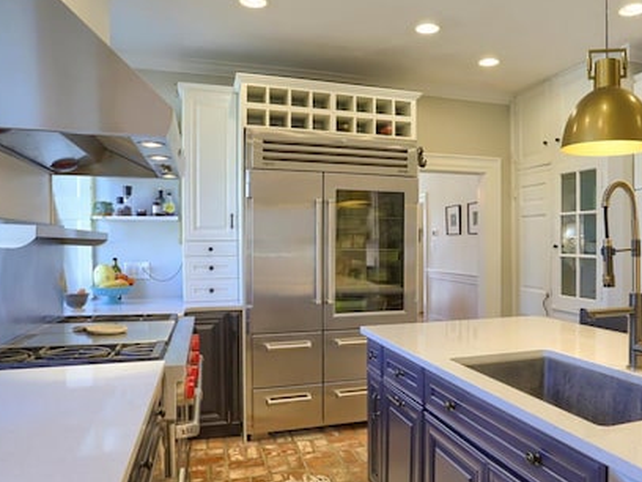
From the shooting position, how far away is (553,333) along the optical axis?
223 centimetres

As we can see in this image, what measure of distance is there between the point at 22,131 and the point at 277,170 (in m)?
1.87

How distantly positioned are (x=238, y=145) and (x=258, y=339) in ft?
4.33

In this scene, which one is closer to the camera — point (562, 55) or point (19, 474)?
point (19, 474)

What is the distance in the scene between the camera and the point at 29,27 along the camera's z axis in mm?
1675

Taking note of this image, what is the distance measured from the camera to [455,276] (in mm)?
5385

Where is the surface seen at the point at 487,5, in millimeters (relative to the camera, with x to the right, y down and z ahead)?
(955, -1341, 2983)

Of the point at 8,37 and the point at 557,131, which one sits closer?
the point at 8,37

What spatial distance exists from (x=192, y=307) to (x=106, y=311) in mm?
569

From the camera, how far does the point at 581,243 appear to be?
12.3ft

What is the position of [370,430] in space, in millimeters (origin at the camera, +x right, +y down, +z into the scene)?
(242, 913, 2467)

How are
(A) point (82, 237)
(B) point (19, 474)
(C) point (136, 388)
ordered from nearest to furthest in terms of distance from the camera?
(B) point (19, 474) < (C) point (136, 388) < (A) point (82, 237)

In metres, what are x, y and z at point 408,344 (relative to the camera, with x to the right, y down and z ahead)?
(0.36, 0.42, 2.07)

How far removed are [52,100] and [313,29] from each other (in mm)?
2092

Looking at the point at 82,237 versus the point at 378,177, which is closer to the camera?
the point at 82,237

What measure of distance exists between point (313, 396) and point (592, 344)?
6.78ft

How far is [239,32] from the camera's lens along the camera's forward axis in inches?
137

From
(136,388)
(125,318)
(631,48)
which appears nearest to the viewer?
(136,388)

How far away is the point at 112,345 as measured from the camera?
2018mm

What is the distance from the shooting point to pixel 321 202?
3.61m

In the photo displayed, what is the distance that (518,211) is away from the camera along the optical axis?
4.50 meters

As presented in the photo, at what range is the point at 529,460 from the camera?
4.07ft

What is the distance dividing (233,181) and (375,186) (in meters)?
0.98
